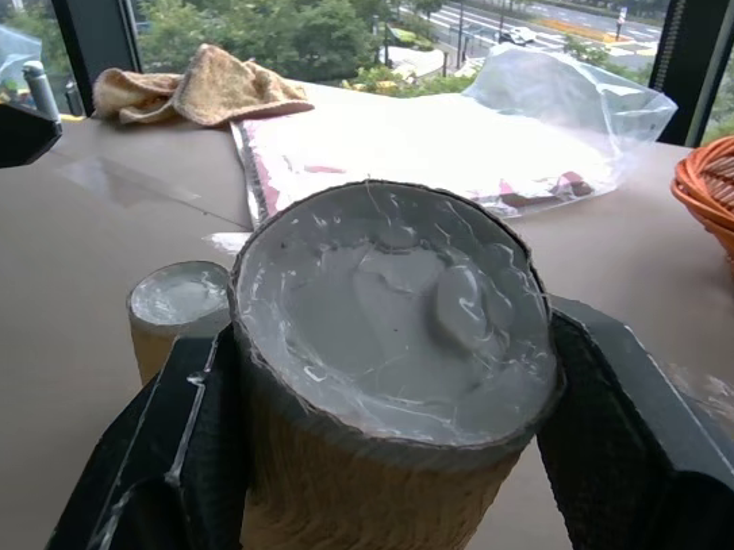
**Question:** Range to pixel (x=388, y=103)?
A) 1.349m B) 0.671m
**Answer:** B)

**Question:** From where this photo was taken, how far away is pixel (x=660, y=111)?
A) 0.764m B) 0.485m
**Answer:** B)

**Question:** Pixel (x=92, y=158) — depth?
A) 0.599m B) 0.189m C) 0.408m D) 0.278m
**Answer:** A)

**Question:** I'd like the distance from the camera to pixel (x=235, y=338).
A) 0.077m B) 0.170m C) 0.115m
**Answer:** A)

**Question:** Is pixel (x=289, y=235) more remote from the camera than pixel (x=733, y=227)?
A) Yes B) No
**Answer:** B)

**Question:** Give the depth of pixel (x=717, y=229) relative to the camera.
A) 0.321m B) 0.111m C) 0.188m D) 0.065m
**Answer:** A)

